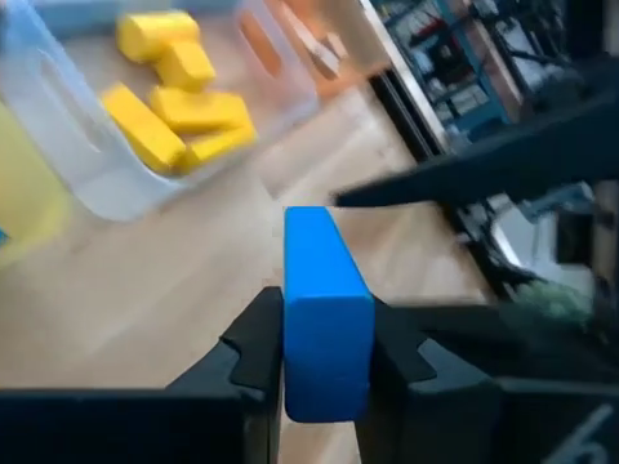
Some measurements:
Question: how far is the spot at <258, 273> from the blue bar at <323, 316> in real life
Report lengths in meters.
Answer: 0.273 metres

Question: how far away is the blue bar at <323, 316> from the camera in this shot
Report lengths in meters.
Answer: 0.073 metres

Question: In this image, which is closer: the spot at <383, 273> or the spot at <501, 23>?
Answer: The spot at <383, 273>

Question: How much distance separates the camera from the spot at <526, 169>? Report lengths in meters.
Answer: 0.124 metres

Question: what is distance of the spot at <258, 273> to the camera
Report lengths in meters.
Answer: 0.342 metres

Question: Find the distance between the spot at <245, 342> and the camera. Report lengths in meters.
Answer: 0.073 metres

